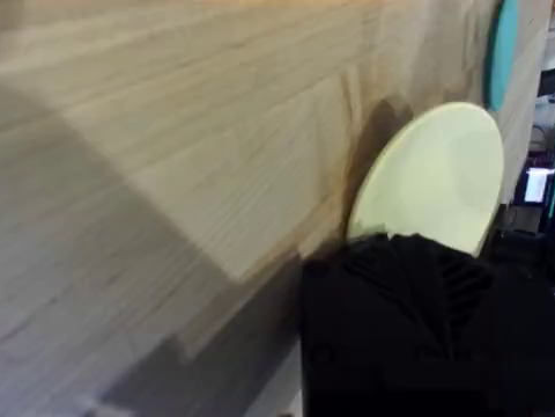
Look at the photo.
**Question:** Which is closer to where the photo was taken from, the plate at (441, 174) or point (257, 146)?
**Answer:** point (257, 146)

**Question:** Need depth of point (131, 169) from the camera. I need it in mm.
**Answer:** 93 millimeters

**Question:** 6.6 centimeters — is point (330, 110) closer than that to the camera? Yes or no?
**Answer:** no

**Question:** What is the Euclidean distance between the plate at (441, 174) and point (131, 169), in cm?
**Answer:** 16.0 centimeters

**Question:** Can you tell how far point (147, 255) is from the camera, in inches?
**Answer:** 4.0 inches

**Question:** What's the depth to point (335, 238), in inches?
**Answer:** 7.4 inches

